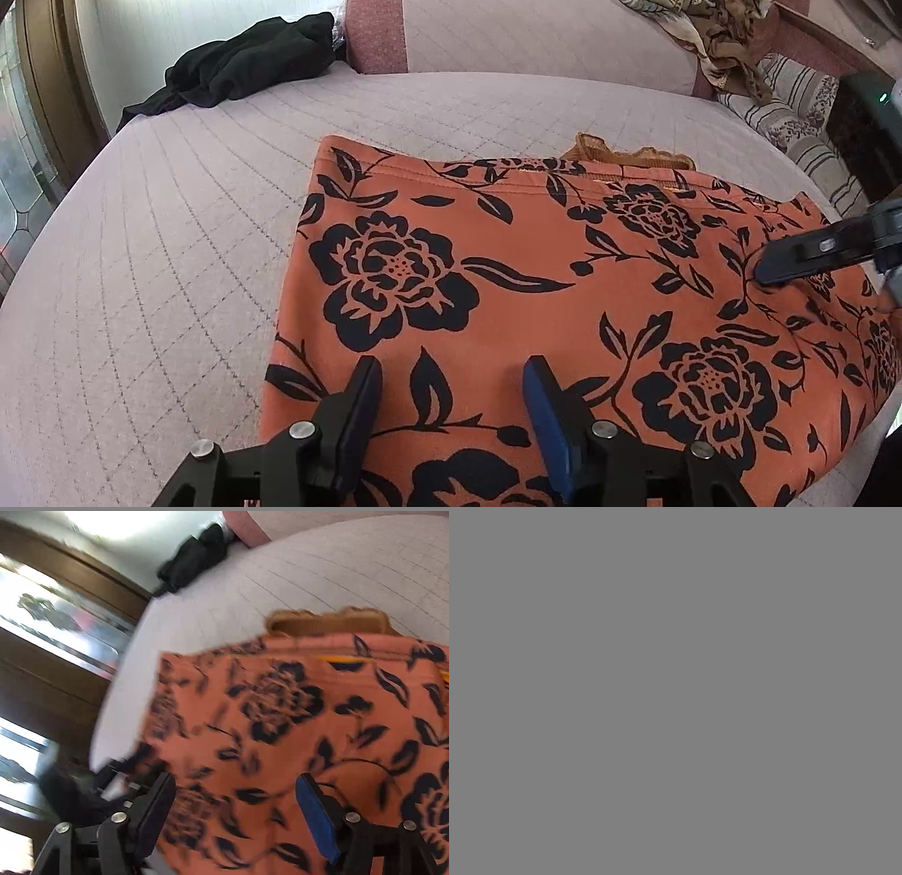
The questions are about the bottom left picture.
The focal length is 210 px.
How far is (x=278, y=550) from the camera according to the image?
0.282 meters

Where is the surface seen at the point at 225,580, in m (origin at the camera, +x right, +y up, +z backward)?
(-0.001, 0.215, -0.358)

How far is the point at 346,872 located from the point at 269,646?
0.510 ft

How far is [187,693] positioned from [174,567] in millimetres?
476

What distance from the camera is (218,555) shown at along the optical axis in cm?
45.5

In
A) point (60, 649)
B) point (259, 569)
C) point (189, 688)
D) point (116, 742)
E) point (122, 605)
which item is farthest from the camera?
point (122, 605)

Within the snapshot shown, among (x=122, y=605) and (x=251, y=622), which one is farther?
(x=122, y=605)

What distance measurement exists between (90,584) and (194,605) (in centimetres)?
91.2

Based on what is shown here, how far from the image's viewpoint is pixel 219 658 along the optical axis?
0.641 feet

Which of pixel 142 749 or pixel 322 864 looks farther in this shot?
pixel 142 749

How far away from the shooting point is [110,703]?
1.892 ft

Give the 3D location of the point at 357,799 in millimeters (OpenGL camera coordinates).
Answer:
(69, -54, -83)

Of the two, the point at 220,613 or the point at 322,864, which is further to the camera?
the point at 220,613

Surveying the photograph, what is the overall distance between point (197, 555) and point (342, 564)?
39.6 centimetres

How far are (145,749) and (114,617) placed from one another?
1039mm

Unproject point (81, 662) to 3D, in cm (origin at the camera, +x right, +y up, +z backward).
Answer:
(-74.4, 18.1, -90.9)

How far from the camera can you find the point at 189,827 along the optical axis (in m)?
0.151

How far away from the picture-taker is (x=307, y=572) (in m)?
0.204

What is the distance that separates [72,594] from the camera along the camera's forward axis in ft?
2.666

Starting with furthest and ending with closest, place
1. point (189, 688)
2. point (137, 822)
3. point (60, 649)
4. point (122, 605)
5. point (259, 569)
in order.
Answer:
point (122, 605), point (60, 649), point (259, 569), point (189, 688), point (137, 822)

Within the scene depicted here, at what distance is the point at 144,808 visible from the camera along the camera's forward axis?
7.4 cm

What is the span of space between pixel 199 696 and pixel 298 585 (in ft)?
0.535

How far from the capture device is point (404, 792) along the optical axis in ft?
0.219
